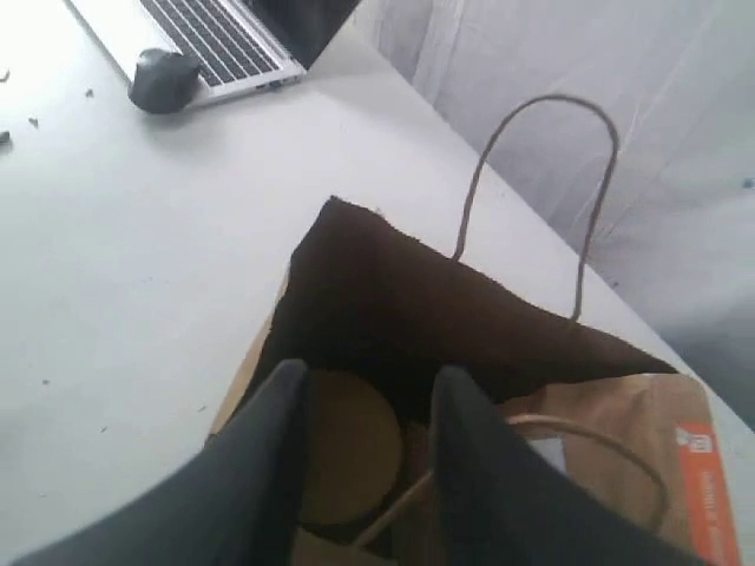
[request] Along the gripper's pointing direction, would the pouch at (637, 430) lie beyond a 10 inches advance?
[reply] No
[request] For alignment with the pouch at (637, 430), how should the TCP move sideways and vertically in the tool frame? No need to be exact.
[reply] 5 inches to the right and 4 inches down
